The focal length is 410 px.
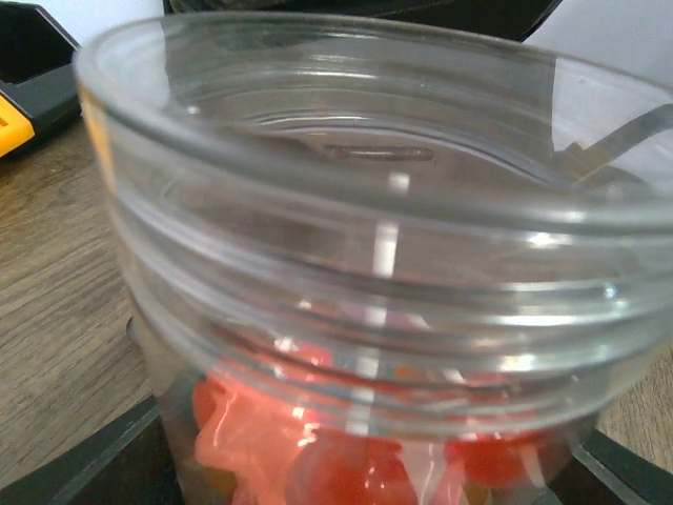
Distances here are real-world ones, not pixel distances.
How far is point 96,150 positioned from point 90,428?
0.723ft

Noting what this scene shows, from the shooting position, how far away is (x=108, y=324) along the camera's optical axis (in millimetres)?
168

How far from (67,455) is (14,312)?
0.467ft

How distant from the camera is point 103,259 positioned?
201 millimetres

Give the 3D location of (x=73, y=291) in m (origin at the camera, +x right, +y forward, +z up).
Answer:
(-0.119, 0.181, -0.016)

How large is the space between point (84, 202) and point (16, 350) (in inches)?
4.41

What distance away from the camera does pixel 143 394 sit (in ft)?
0.48

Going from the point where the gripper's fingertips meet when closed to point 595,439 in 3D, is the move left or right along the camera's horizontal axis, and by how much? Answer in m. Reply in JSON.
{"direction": "right", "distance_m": 0.039}

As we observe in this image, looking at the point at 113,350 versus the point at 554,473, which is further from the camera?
the point at 113,350

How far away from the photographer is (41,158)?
278 millimetres

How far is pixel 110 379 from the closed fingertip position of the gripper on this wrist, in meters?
0.10

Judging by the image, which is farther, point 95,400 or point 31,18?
point 31,18

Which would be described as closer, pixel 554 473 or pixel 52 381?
pixel 554 473

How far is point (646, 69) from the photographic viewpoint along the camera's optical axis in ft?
1.54

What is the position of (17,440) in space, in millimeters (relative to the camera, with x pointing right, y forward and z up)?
(-101, 128, -58)

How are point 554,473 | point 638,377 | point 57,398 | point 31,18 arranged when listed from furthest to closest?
1. point 31,18
2. point 638,377
3. point 57,398
4. point 554,473

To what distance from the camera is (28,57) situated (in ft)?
1.06

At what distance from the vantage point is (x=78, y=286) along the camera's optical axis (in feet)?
0.60

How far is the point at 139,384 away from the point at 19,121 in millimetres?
191

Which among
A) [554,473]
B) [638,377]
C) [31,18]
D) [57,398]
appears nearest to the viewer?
[554,473]

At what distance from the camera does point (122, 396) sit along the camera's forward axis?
0.14 meters

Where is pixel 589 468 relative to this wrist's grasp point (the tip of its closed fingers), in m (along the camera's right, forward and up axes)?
(0.034, -0.039, 0.005)

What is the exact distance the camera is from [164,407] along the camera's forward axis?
0.08 meters

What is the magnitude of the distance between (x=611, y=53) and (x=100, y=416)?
0.60 meters

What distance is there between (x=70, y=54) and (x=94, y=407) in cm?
30.9

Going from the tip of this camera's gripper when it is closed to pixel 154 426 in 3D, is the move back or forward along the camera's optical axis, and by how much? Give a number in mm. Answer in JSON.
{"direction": "back", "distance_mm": 24}

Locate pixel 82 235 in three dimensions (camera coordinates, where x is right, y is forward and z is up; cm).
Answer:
(-13.6, 21.5, 1.1)
